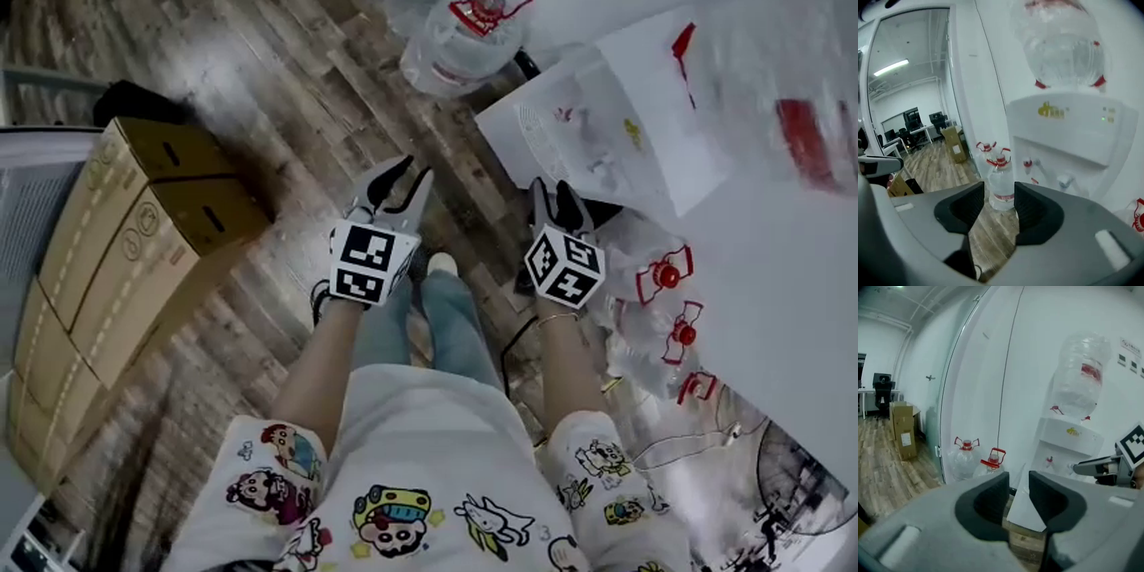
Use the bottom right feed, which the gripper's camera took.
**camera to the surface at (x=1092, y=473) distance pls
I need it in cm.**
12.9 centimetres

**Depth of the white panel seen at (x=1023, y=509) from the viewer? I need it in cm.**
47.8 centimetres

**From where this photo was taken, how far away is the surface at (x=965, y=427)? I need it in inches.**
33.8 inches

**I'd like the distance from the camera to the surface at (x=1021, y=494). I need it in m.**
0.464 metres

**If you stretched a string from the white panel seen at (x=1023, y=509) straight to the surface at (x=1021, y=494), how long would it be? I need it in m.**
0.137 metres

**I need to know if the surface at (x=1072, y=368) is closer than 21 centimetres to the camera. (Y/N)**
N

